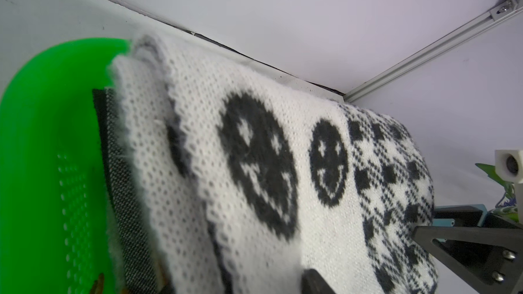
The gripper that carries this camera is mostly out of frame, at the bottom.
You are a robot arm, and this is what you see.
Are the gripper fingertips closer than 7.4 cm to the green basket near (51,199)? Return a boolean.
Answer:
False
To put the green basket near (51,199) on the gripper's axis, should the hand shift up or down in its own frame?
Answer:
Up
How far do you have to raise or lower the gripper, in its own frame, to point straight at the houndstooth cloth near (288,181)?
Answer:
Up 4.0 cm
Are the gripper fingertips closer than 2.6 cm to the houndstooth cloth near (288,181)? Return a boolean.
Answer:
False
